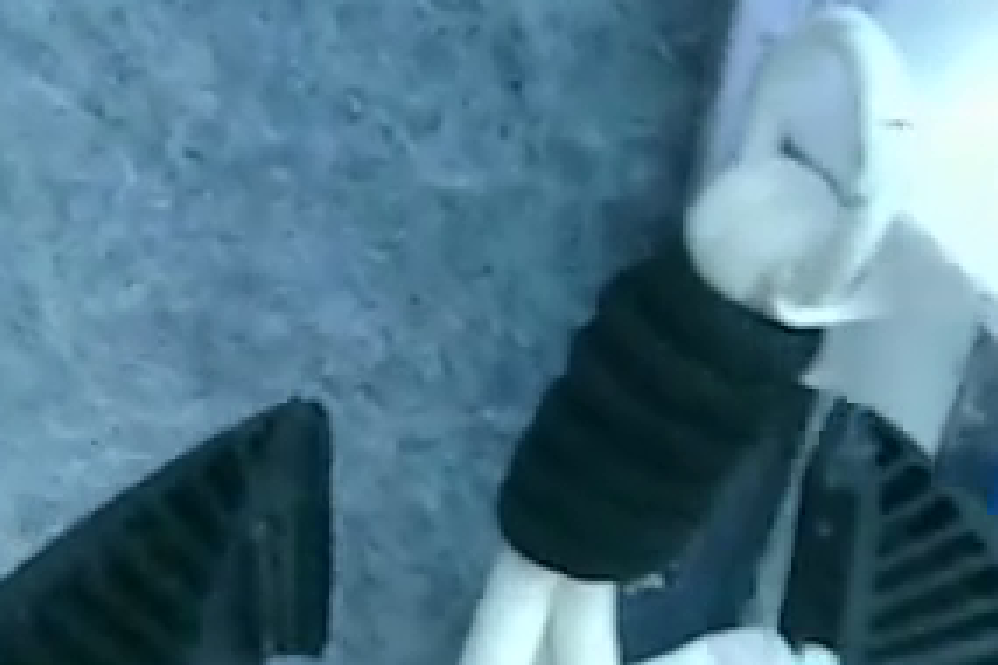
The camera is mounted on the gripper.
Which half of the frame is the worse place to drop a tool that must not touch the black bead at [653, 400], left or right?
right
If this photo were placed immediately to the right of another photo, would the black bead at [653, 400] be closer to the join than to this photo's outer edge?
no
